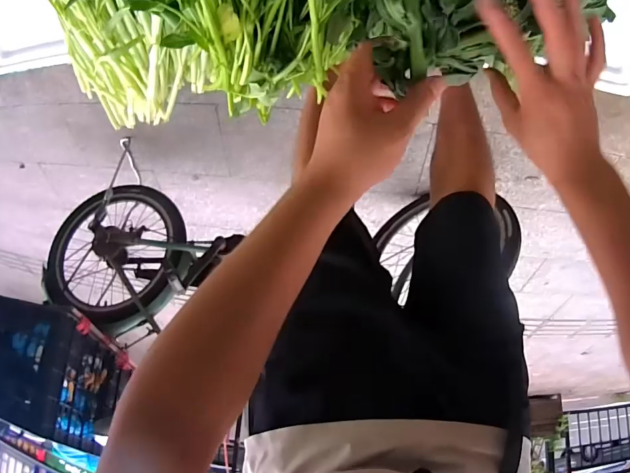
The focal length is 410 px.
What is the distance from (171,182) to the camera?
136.2 centimetres

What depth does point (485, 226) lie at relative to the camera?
0.542m

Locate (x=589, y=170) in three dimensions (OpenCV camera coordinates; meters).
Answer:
(0.239, -0.058, 0.300)

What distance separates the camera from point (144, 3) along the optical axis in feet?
1.052

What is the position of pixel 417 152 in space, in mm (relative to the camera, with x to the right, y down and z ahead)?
(282, -234, 1102)

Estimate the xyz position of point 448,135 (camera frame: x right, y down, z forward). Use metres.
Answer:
(0.235, -0.181, 0.693)

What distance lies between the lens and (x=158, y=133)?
1.206 metres

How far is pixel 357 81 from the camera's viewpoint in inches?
12.67

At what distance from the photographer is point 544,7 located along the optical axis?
0.846 ft

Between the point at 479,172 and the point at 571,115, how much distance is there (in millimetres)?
306

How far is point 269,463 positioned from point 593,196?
0.446 meters

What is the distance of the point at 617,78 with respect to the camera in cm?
46.5

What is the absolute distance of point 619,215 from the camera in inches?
11.28

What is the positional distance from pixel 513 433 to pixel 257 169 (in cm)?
99.8

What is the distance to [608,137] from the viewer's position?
2.928ft
